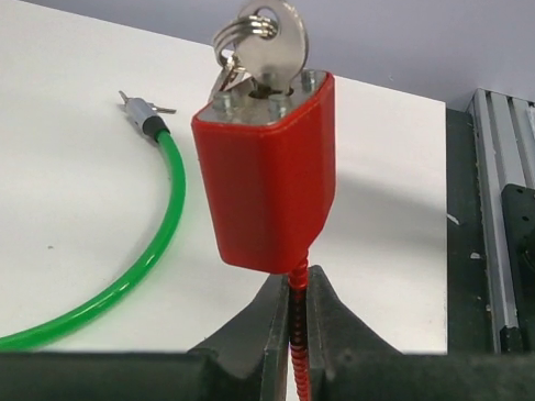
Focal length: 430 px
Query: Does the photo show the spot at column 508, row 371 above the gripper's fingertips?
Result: No.
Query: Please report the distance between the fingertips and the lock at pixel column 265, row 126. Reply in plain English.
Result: The gap between the jaw tips and the lock at pixel column 265, row 126 is about 7.6 centimetres.
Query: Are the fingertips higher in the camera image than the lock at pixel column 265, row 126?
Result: No.
